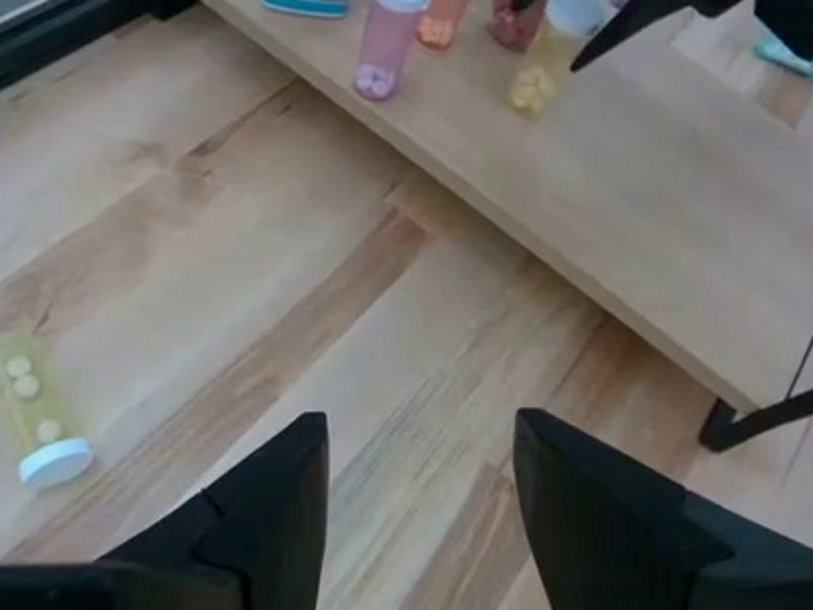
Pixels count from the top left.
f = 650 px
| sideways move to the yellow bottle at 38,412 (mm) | 147 to the left |
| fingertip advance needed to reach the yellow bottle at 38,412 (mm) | 145 |
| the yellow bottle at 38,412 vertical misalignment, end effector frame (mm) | 70 down |
